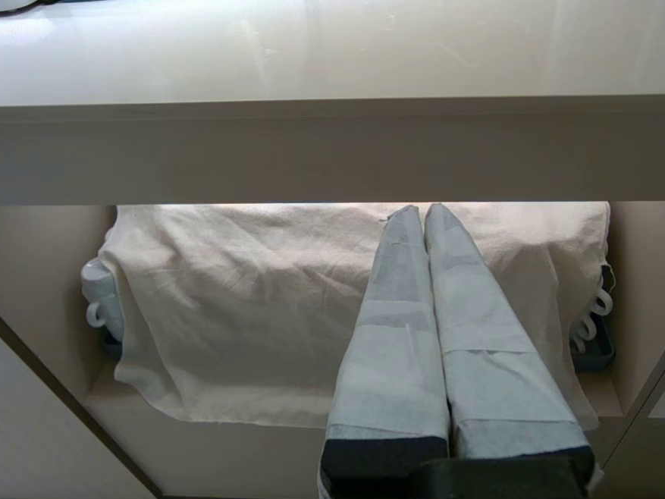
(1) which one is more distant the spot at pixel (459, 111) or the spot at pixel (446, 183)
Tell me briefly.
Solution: The spot at pixel (446, 183), it's more distant.
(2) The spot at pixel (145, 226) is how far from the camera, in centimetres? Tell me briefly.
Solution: Roughly 77.2 cm.
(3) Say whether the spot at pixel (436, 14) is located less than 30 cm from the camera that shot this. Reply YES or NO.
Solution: NO
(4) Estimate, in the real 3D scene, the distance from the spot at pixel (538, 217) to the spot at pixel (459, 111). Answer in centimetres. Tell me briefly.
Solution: Approximately 35.0 cm.
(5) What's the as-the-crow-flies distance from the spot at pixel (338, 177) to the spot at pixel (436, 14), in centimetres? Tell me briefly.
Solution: I'd say 20.9 cm.
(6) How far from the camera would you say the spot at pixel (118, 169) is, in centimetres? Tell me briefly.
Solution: About 44.8 cm.
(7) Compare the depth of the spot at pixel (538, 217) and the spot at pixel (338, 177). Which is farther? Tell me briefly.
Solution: I think the spot at pixel (538, 217).
